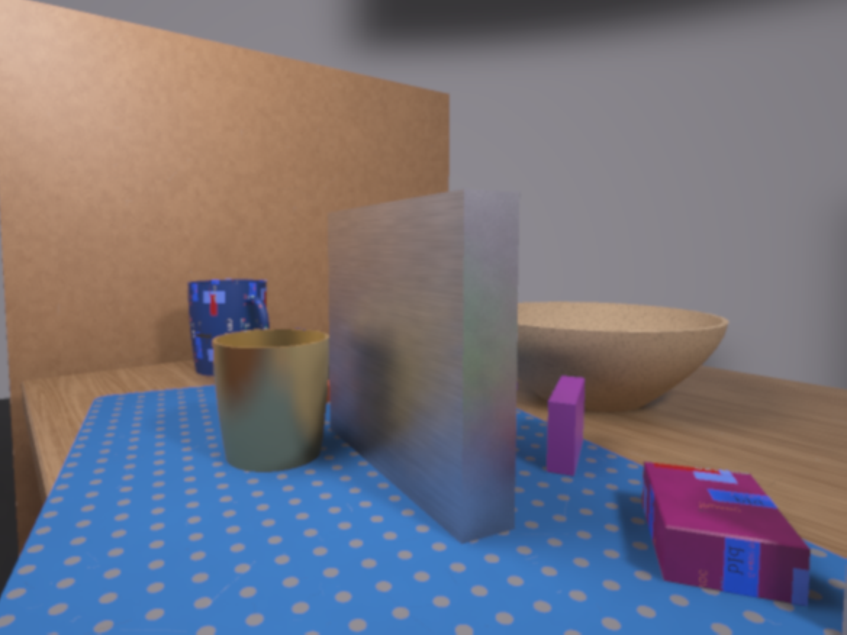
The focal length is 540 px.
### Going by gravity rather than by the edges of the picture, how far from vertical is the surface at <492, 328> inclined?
0 degrees

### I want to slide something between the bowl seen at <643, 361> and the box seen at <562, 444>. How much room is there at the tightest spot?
2.7 centimetres

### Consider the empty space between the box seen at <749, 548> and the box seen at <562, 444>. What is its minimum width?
4.6 centimetres

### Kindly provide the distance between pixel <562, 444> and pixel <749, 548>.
13.2 centimetres

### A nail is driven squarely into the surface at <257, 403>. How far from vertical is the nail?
86 degrees

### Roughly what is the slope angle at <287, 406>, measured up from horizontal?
86 degrees

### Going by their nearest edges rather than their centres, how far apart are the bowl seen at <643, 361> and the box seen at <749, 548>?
12.9 centimetres

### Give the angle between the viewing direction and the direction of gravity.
82 degrees

